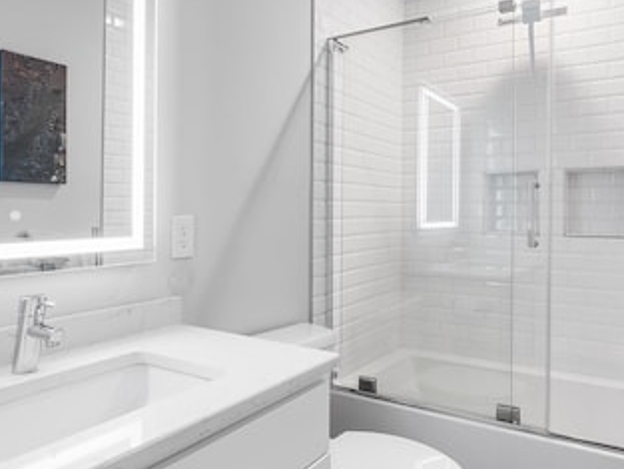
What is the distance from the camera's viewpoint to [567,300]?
2.53 m

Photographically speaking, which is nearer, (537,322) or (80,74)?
(80,74)

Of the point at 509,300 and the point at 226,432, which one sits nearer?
the point at 226,432

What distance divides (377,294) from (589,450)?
1.01 m

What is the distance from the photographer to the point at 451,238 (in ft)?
7.31

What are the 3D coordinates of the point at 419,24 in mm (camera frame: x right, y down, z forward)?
(473, -911, 2267)

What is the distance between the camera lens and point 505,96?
208 centimetres

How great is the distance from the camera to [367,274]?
7.94 feet

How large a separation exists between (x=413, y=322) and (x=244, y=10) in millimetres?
1431

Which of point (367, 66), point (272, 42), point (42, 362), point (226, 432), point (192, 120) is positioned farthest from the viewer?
point (367, 66)

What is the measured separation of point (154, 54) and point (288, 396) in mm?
1021

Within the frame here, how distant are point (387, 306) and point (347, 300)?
7.2 inches

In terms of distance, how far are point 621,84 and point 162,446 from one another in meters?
2.53

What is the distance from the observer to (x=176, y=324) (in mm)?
1590

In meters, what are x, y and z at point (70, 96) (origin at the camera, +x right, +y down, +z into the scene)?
(-0.60, -0.35, 1.38)

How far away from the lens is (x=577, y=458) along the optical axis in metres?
1.73

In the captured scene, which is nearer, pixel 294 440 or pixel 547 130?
pixel 294 440

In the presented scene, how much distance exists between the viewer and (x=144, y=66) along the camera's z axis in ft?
4.97

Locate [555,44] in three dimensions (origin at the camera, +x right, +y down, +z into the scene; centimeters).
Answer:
(105, -82, 222)

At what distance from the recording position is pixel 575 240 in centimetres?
248

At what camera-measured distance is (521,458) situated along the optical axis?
6.05ft

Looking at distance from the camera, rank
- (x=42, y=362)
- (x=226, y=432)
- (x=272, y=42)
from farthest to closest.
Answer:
(x=272, y=42) → (x=42, y=362) → (x=226, y=432)

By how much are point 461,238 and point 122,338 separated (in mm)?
1373
